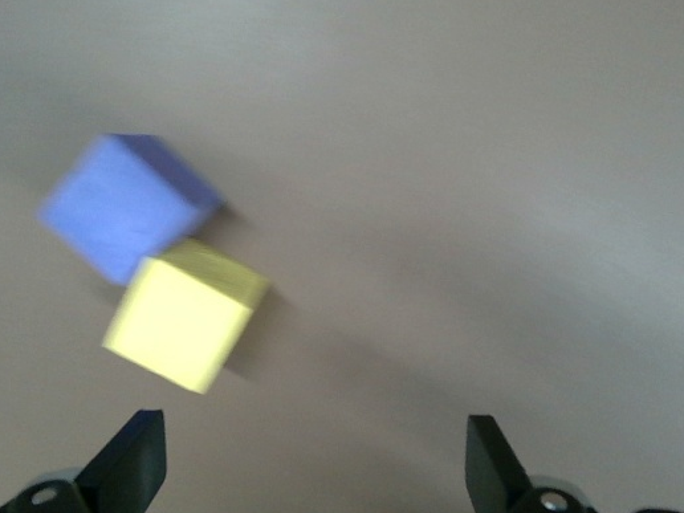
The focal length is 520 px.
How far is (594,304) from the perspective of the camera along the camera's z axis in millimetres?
342

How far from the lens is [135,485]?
0.13m

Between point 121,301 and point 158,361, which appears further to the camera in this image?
point 121,301

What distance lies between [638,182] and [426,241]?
0.14 meters

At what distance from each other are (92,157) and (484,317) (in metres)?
0.26

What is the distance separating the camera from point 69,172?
333 millimetres

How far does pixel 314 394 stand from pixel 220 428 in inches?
2.92

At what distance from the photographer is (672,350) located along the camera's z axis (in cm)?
34.7

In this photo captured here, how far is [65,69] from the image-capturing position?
317mm

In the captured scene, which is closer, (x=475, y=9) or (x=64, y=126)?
(x=475, y=9)

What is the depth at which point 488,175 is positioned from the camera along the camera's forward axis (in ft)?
1.06

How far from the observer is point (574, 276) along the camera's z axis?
337 millimetres

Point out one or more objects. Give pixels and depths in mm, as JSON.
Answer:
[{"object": "yellow block", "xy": [186, 321], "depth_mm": 291}, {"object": "purple block", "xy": [126, 207], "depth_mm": 278}]

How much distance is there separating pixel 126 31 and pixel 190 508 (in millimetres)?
337

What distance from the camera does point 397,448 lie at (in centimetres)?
37.2

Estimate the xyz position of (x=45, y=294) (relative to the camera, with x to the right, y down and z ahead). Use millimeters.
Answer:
(-203, 26, 353)

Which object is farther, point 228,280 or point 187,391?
point 187,391

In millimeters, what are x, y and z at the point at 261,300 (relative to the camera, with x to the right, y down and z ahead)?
(-54, 29, 349)
